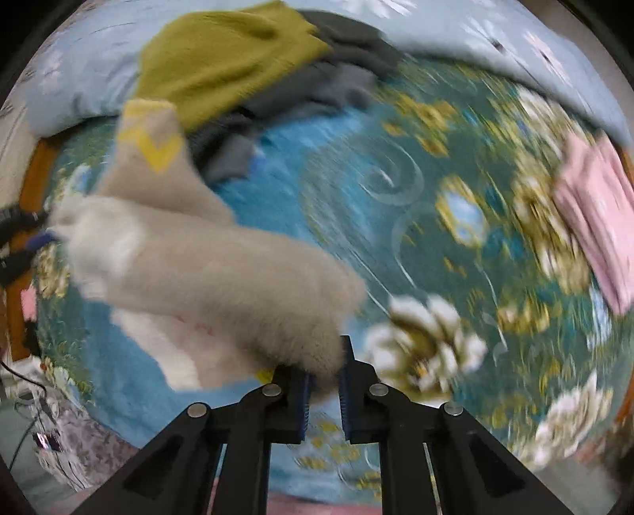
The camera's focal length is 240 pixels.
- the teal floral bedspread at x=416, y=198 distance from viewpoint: 26.1 cm.
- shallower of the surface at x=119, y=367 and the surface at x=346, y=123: The surface at x=346, y=123.
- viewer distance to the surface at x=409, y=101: 26.2 cm.
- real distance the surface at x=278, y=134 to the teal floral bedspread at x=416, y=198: 19.9 cm.
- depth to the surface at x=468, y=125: 24.9 cm.
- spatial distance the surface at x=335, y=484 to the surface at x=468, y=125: 56.3 cm.
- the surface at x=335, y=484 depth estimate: 26.8 cm.
